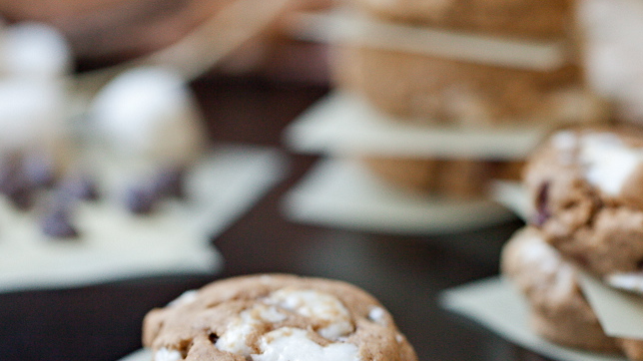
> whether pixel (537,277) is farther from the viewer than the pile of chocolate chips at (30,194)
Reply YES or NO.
NO
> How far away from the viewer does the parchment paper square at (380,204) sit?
about 18.3 inches
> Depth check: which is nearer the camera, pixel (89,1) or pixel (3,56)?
pixel (3,56)
